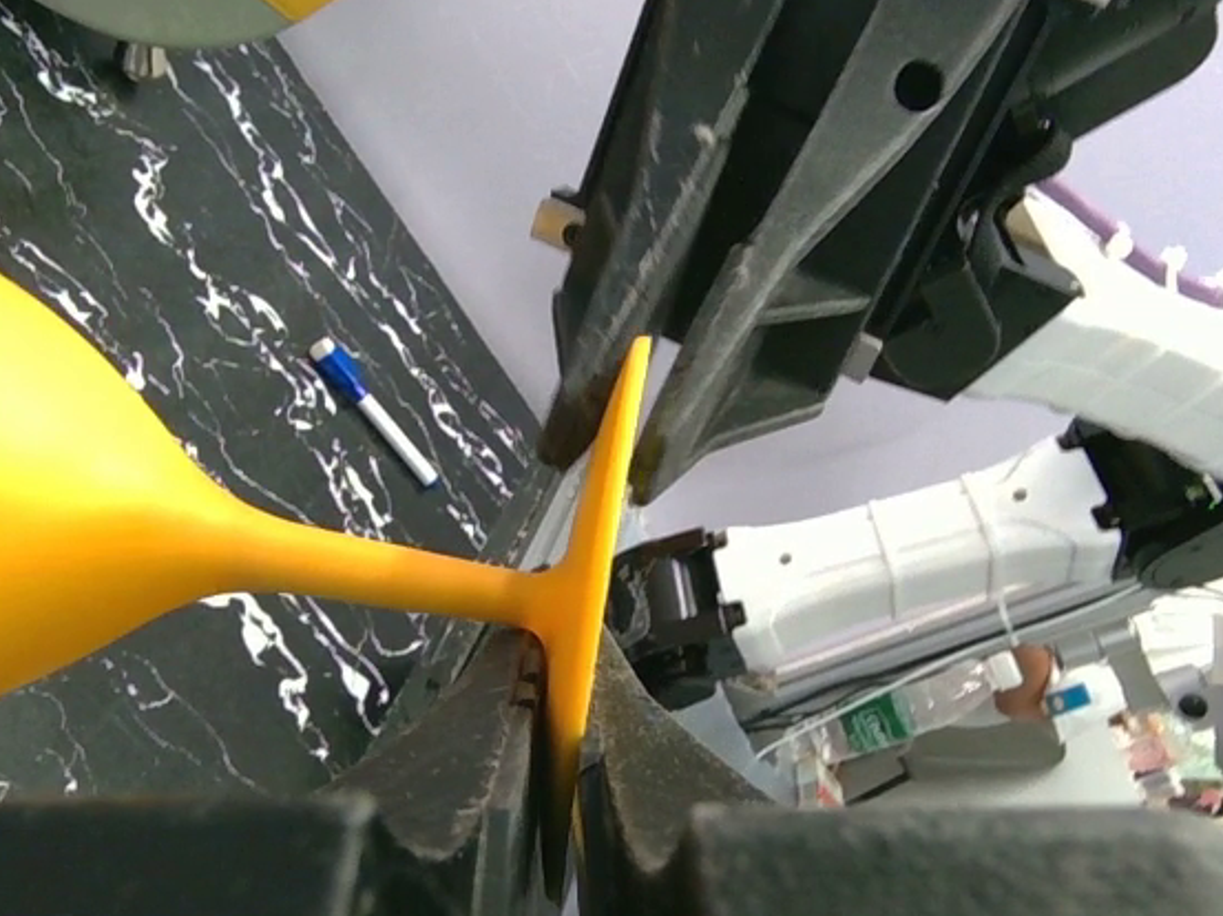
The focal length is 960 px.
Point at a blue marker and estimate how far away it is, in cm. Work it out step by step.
Pixel: (335, 363)
Opposite edges: (314, 344), (437, 475)
Size in pixels = sqrt((437 - 314)^2 + (475 - 344)^2) = 180 px
Physical size ≈ 10.7 cm
Distance from the camera = focal length * physical size / size in pixels = 960 * 10.7 / 180 = 57.1 cm
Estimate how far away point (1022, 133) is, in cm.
26.3
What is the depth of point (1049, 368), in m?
0.35
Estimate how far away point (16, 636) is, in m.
0.12
